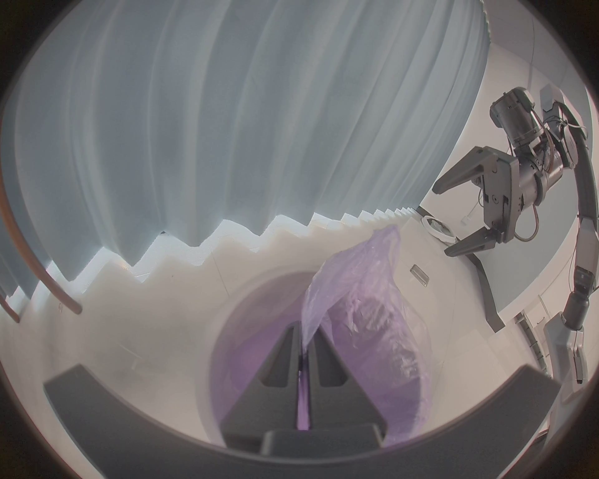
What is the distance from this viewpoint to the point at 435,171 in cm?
123.8

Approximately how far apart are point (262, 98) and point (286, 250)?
448 mm

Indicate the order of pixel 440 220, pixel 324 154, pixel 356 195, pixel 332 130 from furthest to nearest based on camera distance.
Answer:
pixel 440 220 > pixel 356 195 > pixel 324 154 > pixel 332 130

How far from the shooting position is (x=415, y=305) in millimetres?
537

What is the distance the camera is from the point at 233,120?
31.6 cm

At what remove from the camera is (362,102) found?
1.200 ft

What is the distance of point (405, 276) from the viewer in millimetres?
653

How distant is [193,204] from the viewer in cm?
31.2

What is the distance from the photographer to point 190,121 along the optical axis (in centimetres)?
20.4

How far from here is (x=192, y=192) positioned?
294 millimetres

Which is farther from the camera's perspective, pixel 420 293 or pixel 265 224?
pixel 420 293

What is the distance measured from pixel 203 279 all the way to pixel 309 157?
484 mm

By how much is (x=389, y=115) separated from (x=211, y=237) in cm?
76.6

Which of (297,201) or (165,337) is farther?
(297,201)

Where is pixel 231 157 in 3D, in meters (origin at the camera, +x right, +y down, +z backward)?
(-0.182, -0.220, -0.383)

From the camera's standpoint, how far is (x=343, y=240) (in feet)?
2.35

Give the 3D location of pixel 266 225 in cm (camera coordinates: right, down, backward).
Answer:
(-10.8, -4.5, -51.5)

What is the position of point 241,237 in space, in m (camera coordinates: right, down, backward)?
(-0.195, -0.006, -0.525)

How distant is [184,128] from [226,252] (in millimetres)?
343

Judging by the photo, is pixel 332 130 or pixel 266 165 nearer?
pixel 266 165

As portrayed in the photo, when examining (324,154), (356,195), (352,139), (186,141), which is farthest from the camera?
(356,195)

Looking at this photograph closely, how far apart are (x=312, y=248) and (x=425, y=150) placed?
104.7cm

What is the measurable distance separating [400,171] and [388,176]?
11.8cm
